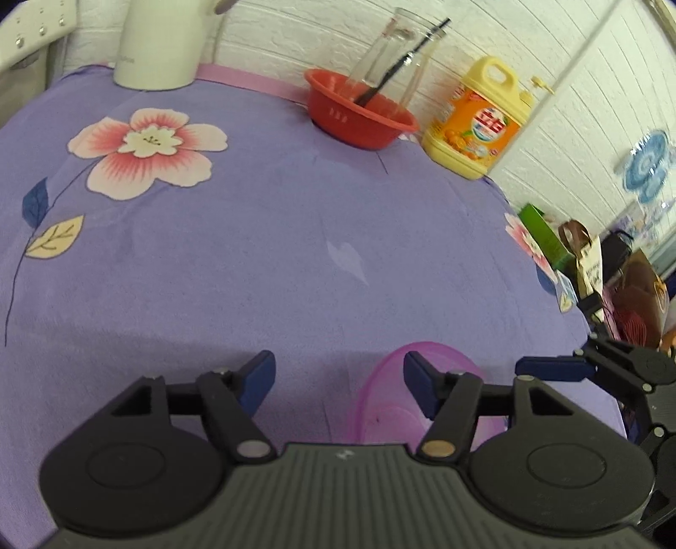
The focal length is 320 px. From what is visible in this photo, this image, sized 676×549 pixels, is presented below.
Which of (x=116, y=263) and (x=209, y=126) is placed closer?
(x=116, y=263)

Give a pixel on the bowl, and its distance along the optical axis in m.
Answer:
(389, 406), 0.183 m

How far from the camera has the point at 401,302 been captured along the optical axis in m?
0.26

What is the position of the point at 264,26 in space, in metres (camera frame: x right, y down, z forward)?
(-0.135, -0.410, 0.371)

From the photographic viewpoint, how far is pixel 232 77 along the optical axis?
400 mm

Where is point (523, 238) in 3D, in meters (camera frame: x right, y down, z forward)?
(0.324, -0.078, 0.517)

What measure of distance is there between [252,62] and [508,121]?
1.523 ft

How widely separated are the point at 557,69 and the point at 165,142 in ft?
2.55

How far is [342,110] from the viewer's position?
36.1 centimetres

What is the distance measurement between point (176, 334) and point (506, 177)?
32.90 inches

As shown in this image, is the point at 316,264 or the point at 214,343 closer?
the point at 214,343

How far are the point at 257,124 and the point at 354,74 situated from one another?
0.15 m

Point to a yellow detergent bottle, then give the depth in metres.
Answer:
[478, 123], 0.476 metres

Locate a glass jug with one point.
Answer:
[402,51]

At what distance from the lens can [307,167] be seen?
320 millimetres

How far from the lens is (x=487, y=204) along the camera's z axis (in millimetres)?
533

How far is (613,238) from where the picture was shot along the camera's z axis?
1050 mm

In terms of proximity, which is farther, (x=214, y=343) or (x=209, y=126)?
(x=209, y=126)

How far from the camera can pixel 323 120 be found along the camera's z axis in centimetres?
39.0

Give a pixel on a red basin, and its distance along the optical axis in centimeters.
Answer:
[359,114], 36.0 centimeters

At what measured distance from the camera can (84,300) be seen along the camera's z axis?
13.4 centimetres
